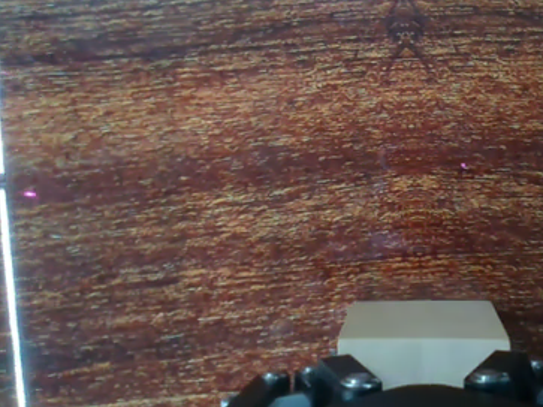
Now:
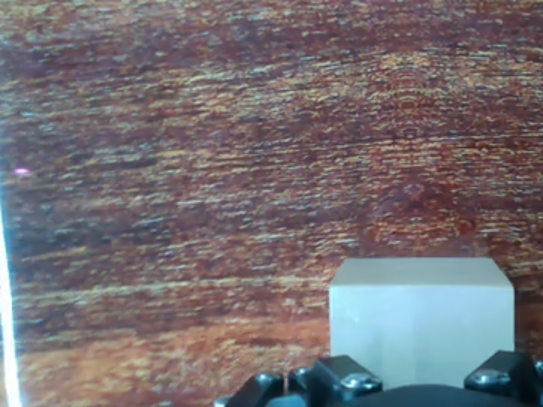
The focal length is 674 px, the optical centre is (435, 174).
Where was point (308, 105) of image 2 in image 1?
[324, 225]
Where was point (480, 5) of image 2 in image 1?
[485, 132]
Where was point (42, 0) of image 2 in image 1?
[70, 128]
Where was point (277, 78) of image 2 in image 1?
[295, 200]
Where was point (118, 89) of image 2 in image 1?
[143, 211]
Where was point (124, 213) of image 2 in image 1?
[148, 329]
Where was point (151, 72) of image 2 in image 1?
[175, 195]
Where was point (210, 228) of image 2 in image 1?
[228, 342]
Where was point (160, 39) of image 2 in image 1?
[184, 164]
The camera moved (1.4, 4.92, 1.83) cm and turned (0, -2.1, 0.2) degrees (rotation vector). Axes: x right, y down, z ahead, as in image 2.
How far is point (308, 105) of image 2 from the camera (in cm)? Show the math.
Same point in image 1: (324, 225)
Lens distortion: small
Corrected for the turn = (324, 225) rotated by (0, 2.1, -0.2) degrees = (349, 225)
Shift in y = 225 - 105 = 120 px
Pixels from centre = 225 - 174 = 51 px
Depth = (focal length * move down - pixels from centre * move ahead) / shift = (674 * 4.92 - 51 * 1.83) / 120 = (3316.08 - 93.33) / 120 = 3222.75 / 120 = 26.9 cm
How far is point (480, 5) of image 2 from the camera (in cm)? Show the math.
Same point in image 1: (485, 132)
Lens distortion: small
Corrected for the turn = (485, 132) rotated by (0, 2.1, -0.2) degrees = (510, 132)
Shift in y = 132 - 5 = 127 px
Pixels from centre = 132 - 174 = -42 px
Depth = (focal length * move down - pixels from centre * move ahead) / shift = (674 * 4.92 - (-42) * 1.83) / 127 = (3316.08 - (-76.86)) / 127 = 3392.94 / 127 = 26.7 cm
